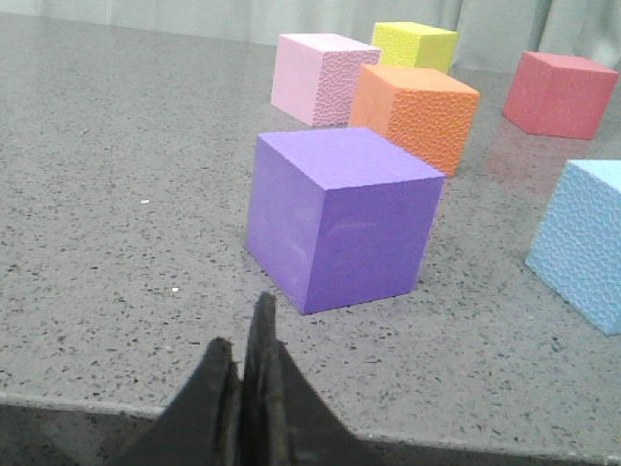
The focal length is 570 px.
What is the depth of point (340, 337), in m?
0.23
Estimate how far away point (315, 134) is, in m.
0.26
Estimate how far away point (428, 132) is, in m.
0.37
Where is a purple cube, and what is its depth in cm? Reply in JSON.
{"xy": [344, 220], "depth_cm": 22.1}
